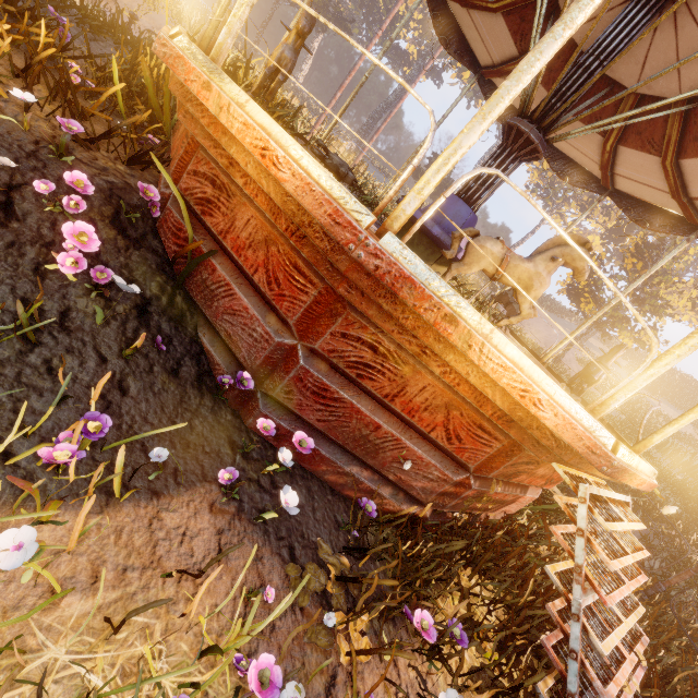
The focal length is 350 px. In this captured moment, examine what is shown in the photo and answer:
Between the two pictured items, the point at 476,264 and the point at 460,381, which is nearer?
the point at 460,381

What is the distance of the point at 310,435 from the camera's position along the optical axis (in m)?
2.83

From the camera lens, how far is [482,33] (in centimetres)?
614

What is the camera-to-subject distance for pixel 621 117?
435 centimetres

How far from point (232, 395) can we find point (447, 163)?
2.17 m

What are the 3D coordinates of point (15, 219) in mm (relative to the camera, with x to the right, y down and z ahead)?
(-2094, -812, 2193)

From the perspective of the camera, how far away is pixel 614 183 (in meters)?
6.92

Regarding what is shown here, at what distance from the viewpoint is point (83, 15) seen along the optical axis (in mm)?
5113

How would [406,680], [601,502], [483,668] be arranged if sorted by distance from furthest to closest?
[601,502] > [483,668] > [406,680]

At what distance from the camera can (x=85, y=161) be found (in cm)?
278

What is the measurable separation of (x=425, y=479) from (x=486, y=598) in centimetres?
98

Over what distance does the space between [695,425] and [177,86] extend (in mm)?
40923

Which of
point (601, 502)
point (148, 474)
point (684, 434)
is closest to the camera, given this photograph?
point (148, 474)

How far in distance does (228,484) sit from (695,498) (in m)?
16.7

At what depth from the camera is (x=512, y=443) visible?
9.16ft

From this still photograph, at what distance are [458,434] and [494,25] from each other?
274 inches

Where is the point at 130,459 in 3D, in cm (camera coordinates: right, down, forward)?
(-124, 63, 198)

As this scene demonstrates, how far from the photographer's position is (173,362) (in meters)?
2.60

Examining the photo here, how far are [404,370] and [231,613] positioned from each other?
5.60 ft

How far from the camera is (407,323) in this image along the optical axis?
2080 mm

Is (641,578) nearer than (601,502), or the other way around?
(601,502)

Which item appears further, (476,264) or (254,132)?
(476,264)

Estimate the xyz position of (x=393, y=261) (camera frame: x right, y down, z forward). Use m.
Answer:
(0.22, -0.45, 1.77)
